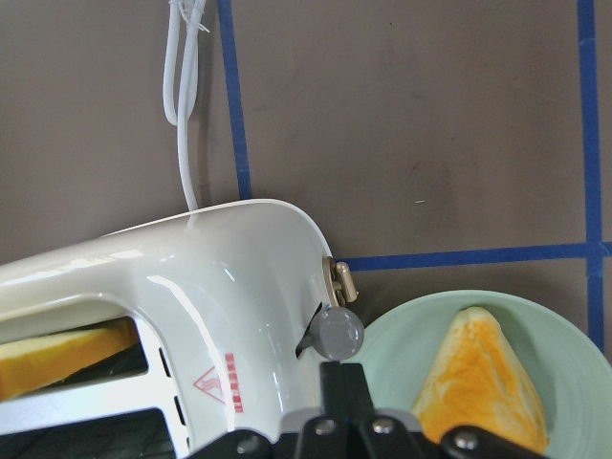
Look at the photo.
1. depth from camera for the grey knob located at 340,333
The grey knob located at 340,333 sits about 19.4 centimeters away.
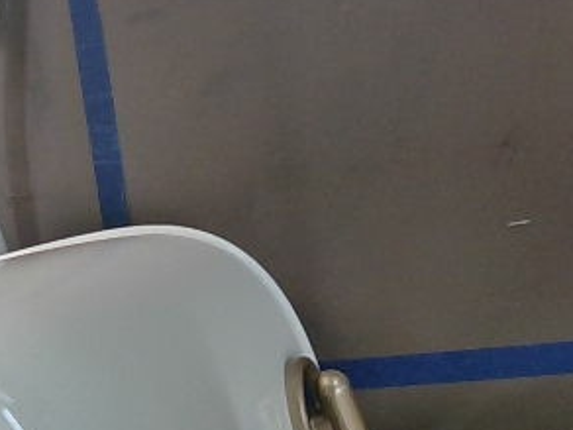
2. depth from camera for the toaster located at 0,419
The toaster located at 0,419 sits about 13.8 centimeters away.
